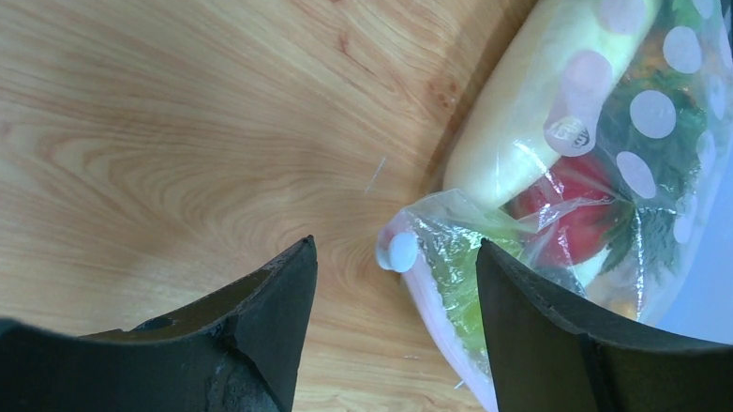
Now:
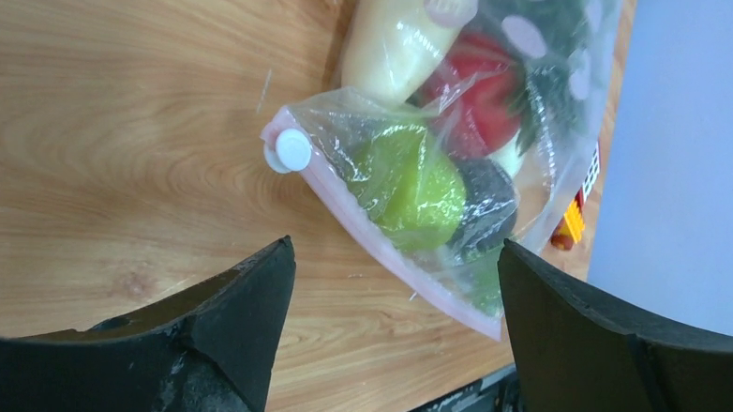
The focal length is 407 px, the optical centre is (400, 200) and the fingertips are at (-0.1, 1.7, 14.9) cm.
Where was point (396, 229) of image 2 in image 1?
[471, 330]
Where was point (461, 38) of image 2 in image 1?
[573, 164]
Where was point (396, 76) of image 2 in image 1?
[501, 186]
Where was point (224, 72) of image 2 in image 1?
[347, 155]
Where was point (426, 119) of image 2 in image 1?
[522, 233]
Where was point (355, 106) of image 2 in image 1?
[461, 212]
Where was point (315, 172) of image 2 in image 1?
[415, 272]
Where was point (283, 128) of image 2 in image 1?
[398, 230]
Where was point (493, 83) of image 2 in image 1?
[594, 211]
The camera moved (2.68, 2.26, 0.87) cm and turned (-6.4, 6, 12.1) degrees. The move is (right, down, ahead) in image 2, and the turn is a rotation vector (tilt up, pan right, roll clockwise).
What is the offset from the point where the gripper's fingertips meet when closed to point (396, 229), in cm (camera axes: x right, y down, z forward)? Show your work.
Match in image 1: (471, 330)
Lens distortion: small
With the camera's turn undone = (471, 330) rotated by (6.4, -6, -12.1) degrees = (447, 268)
Disparity in x = 447 − 396 = 51 px
Pixels from centre = 447 − 400 = 47 px
Depth = (focal length × move right − pixels from centre × move ahead) ÷ disparity = (407 × 2.68 − 47 × 0.87) ÷ 51 = (1090.76 − 40.89) ÷ 51 = 1049.87 ÷ 51 = 20.6 cm
Right of the camera = (x − centre x) × depth ÷ focal length = (396 − 400) × 20.6 ÷ 407 = -0.2 cm
Down from the camera = (y − centre y) × depth ÷ focal length = (229 − 200) × 20.6 ÷ 407 = 1.5 cm
From the fingertips = (right, down, depth) − fingertips = (-0.2, 1.5, 20.6) − (-0.1, 1.7, 14.9) = (-0.1, -0.2, 5.7) cm
Is that point where the fingertips would close? no
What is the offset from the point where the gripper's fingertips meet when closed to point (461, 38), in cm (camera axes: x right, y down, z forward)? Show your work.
Match in image 1: (573, 164)
Lens distortion: small
With the camera's turn undone = (573, 164) rotated by (6.4, -6, -12.1) degrees = (512, 89)
Disparity in x = 512 − 461 = 51 px
Pixels from centre = 512 − 400 = 112 px
Depth = (focal length × move right − pixels from centre × move ahead) ÷ disparity = (407 × 2.68 − 112 × 0.87) ÷ 51 = (1090.76 − 97.44) ÷ 51 = 993.32 ÷ 51 = 19.5 cm
Right of the camera = (x − centre x) × depth ÷ focal length = (461 − 400) × 19.5 ÷ 407 = 2.9 cm
Down from the camera = (y − centre y) × depth ÷ focal length = (38 − 200) × 19.5 ÷ 407 = -7.8 cm
From the fingertips = (right, down, depth) − fingertips = (2.9, -7.8, 19.5) − (-0.1, 1.7, 14.9) = (3.0, -9.5, 4.6) cm
Is that point where the fingertips would close? no
